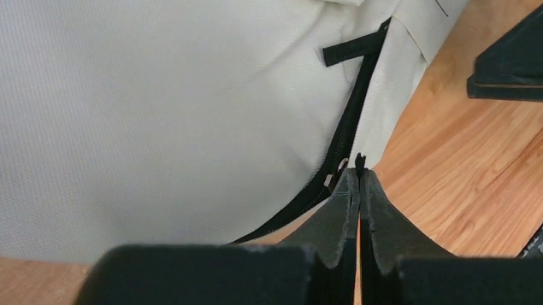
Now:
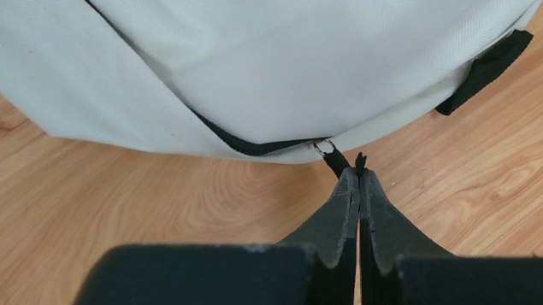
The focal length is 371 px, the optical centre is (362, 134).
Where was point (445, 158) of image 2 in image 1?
hidden
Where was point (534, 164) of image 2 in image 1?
hidden
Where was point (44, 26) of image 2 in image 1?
out of view
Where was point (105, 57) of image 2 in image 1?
out of view
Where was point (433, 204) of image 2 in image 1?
hidden
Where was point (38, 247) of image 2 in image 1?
out of view
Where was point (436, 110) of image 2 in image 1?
hidden
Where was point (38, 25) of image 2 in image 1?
out of view
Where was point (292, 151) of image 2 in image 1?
hidden
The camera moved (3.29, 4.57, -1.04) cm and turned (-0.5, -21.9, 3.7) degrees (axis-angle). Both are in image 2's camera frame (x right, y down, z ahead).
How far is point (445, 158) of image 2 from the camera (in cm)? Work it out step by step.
Match in image 1: hidden, so can't triangulate
Depth ~ 21.7 cm
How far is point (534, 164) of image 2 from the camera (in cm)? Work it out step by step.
Match in image 1: hidden, so can't triangulate
Depth ~ 22.6 cm
